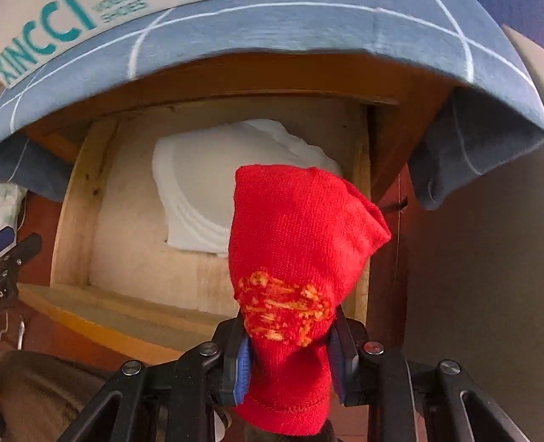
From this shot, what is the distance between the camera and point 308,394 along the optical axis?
85 millimetres

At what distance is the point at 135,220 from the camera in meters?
0.295

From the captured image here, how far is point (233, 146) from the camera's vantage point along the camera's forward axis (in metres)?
0.232

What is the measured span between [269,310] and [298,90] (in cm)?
13.0

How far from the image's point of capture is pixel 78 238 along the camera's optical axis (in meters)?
0.265

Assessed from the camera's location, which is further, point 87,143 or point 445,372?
point 87,143

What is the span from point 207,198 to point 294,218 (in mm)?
163

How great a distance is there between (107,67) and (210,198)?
16.7cm

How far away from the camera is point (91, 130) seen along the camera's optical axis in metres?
0.270

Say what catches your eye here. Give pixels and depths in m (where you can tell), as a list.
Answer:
- folded white cloth (203, 187): 0.236 m
- white lettered box (81, 1)
- pale wall (503, 283): 0.166 m
- wooden drawer (77, 216): 0.262 m
- blue checked cloth (293, 26)

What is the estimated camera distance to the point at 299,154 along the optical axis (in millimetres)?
219

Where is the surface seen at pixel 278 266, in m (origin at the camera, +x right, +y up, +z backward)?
(0.002, -0.016, -0.090)

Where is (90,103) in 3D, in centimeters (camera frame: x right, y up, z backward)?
(-15.2, 9.8, -16.2)

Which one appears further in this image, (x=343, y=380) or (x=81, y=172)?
(x=81, y=172)

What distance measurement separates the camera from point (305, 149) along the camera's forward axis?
220 mm

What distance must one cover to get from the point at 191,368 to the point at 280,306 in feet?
0.121

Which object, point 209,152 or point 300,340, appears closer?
point 300,340

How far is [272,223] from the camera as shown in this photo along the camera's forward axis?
9.4cm
